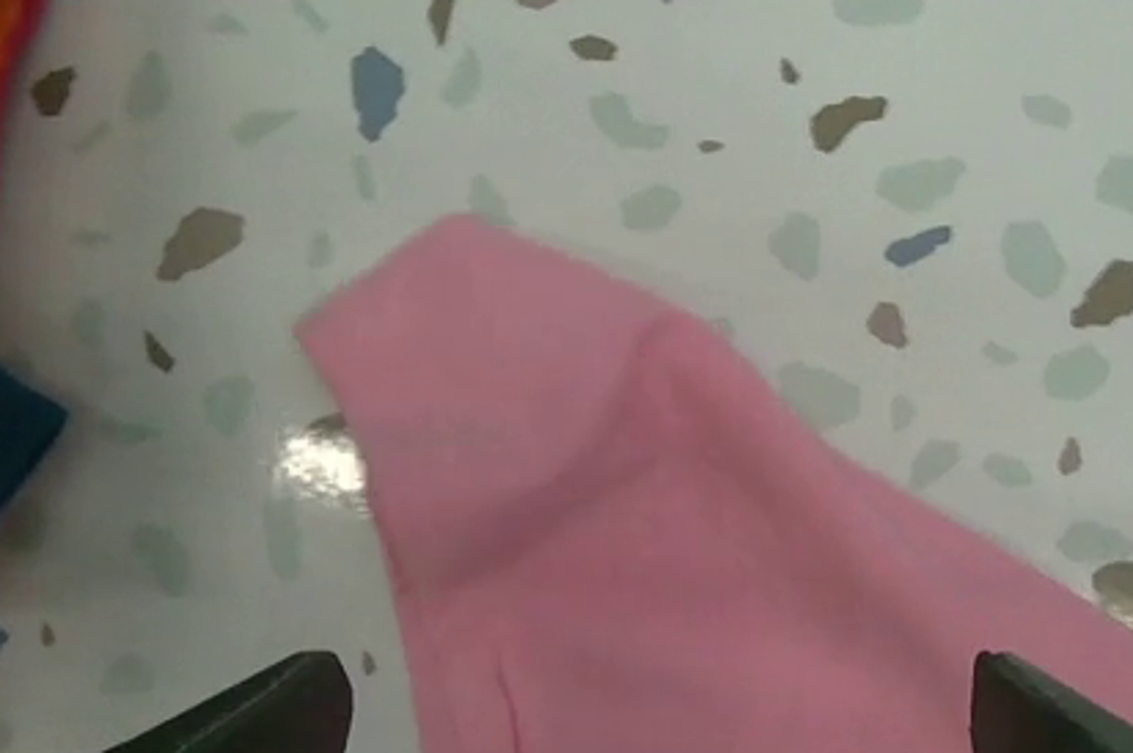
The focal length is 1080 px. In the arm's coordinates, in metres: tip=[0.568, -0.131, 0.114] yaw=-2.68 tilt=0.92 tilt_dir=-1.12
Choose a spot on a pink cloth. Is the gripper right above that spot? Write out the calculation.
Pink cloth: pixel (691, 638)
Going straight down, the gripper lands at: (666, 638)
Error right in the image ≈ 0.005 m
Error up in the image ≈ 0.000 m
Image right, in the arm's axes = (cos(yaw), sin(yaw)) = (cos(-2.68), sin(-2.68)) = (-0.895, -0.445)
Image up, in the arm's axes = (-sin(yaw), cos(yaw)) = (0.445, -0.895)
Move = error right · image right + error up · image up = 0.005 · (-0.895, -0.445) + 0.000 · (0.445, -0.895) = (-0.004, -0.002) m
New position = tip + move = (0.568, -0.131) + (-0.004, -0.002) = (0.564, -0.133) m
Distance to move = √((-0.004)² + (-0.002)²) = 0.004 m
Lined up (within 0.02 m)? 0.004 < 0.02, so yes
